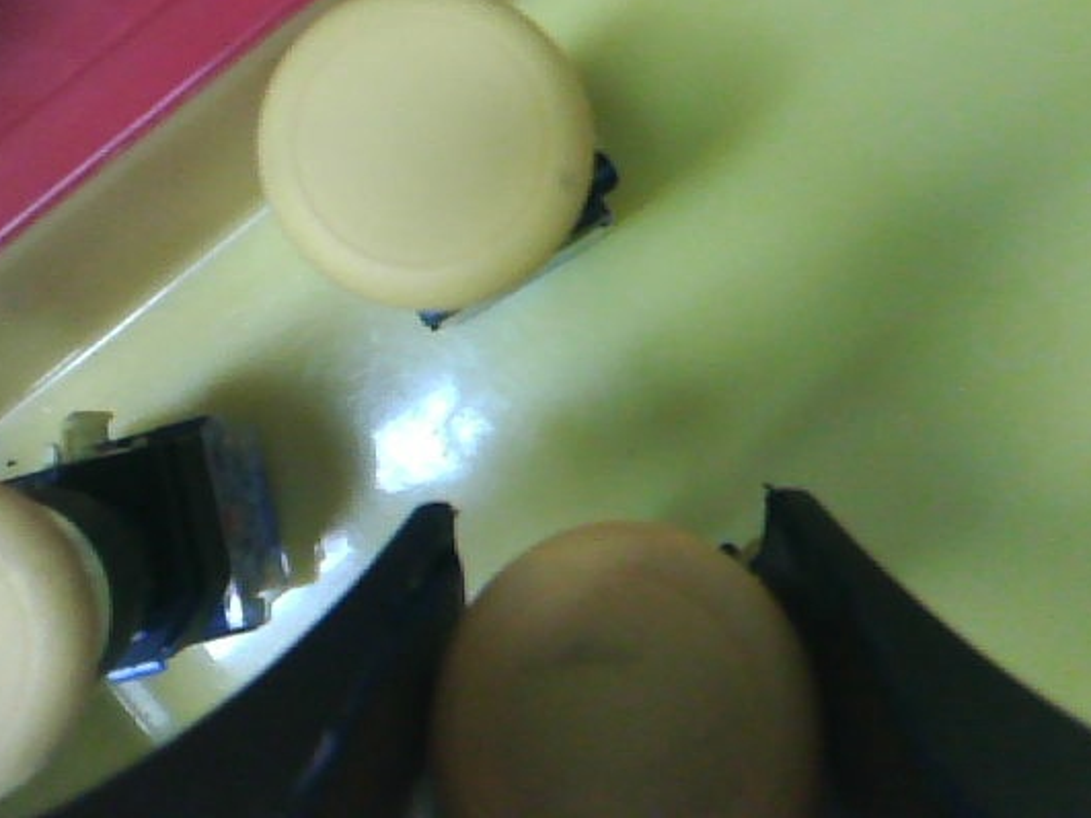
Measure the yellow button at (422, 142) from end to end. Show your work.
Physical size ≈ 3.8 cm
Edges: (310, 29), (542, 262)
Apparent size = sqrt((542 - 310)^2 + (262 - 29)^2) = 329 px
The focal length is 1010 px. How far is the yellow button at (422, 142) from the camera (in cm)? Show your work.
Depth = focal length * physical size / apparent size = 1010 * 3.8 / 329 = 11.7 cm
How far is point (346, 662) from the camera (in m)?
0.080
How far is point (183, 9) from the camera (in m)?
0.163
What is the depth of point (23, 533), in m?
0.114
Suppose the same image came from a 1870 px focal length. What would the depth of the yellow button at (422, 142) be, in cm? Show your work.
Depth = focal length * physical size / apparent size = 1870 * 3.8 / 329 = 21.6 cm
